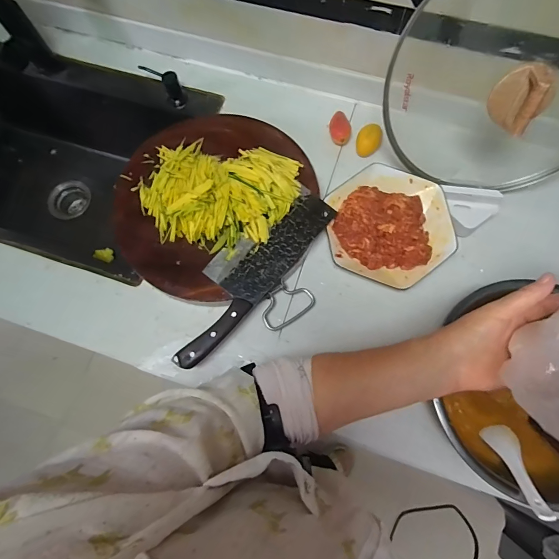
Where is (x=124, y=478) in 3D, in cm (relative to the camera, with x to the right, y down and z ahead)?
(-8.9, 11.4, 20.3)

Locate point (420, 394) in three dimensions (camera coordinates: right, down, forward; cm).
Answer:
(13.4, 10.9, 33.5)

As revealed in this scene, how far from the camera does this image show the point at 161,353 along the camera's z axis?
535 mm

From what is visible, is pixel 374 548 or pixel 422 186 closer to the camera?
pixel 374 548

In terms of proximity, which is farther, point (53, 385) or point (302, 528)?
point (53, 385)

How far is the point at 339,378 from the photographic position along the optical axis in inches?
13.00

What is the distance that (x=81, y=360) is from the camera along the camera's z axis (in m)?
1.269

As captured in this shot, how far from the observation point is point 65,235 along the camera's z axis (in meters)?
0.870

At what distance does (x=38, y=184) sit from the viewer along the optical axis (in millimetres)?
1039

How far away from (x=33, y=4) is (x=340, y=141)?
2.138 feet

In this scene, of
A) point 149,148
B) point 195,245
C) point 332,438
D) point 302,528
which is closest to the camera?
point 302,528

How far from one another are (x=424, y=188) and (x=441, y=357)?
13.08 inches

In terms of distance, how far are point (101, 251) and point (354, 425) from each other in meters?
0.634

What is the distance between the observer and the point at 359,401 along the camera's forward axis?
1.088 feet

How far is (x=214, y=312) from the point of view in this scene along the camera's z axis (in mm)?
557

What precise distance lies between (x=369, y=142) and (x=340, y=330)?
326 millimetres

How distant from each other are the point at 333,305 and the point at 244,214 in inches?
7.81

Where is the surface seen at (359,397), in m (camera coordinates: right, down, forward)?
(0.075, 0.110, 0.331)

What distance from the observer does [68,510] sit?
0.166m

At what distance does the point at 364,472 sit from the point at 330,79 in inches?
45.09

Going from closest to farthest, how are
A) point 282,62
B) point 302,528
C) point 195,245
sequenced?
1. point 302,528
2. point 195,245
3. point 282,62

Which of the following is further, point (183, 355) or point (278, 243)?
point (278, 243)

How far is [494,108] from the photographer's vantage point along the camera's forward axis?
453mm
